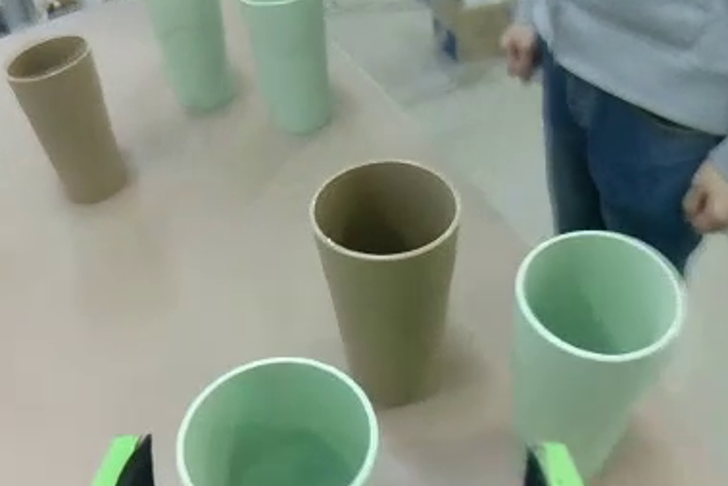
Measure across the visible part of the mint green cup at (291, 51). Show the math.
Real size ≈ 7.2 cm
Edge pixels: (254, 54), (325, 49)
Apparent size = √((325 − 254)² + (54 − 49)²) = 71 px
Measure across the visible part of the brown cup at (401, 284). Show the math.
Real size ≈ 7.2 cm
Edge pixels: (329, 284), (450, 284)
Apparent size = 450 − 329 = 121 px
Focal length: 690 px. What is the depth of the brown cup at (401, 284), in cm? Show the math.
Depth = focal length × real size ÷ apparent size = 690 × 7.2 ÷ 121 = 41.1 cm
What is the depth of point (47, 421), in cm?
51.2
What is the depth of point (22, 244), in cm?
67.5
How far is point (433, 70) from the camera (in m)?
2.570
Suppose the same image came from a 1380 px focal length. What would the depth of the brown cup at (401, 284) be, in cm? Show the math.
Depth = focal length × real size ÷ apparent size = 1380 × 7.2 ÷ 121 = 82.1 cm
